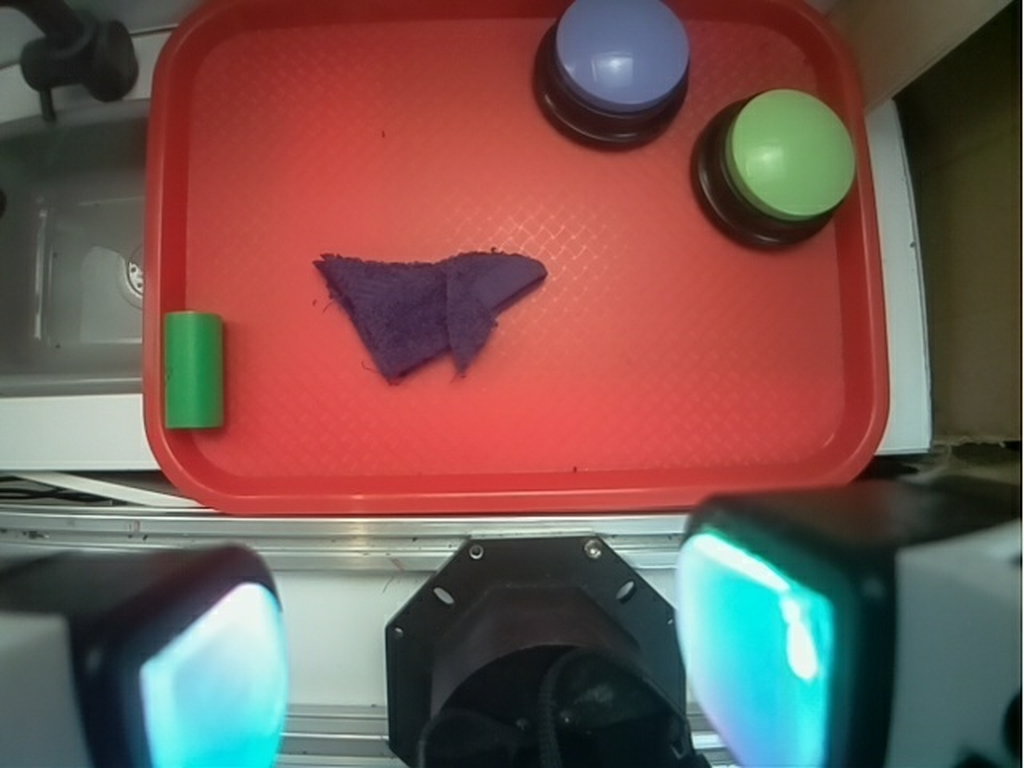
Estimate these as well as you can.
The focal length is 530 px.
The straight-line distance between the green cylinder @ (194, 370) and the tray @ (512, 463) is 17.2 cm.
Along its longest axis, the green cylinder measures 5.9 cm.
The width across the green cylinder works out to 2.8 cm.
